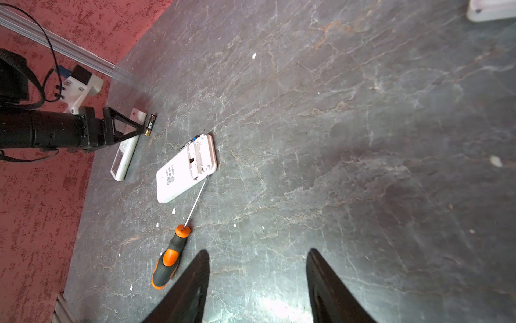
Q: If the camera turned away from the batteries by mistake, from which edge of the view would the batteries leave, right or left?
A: left
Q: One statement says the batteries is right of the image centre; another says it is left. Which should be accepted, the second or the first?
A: the second
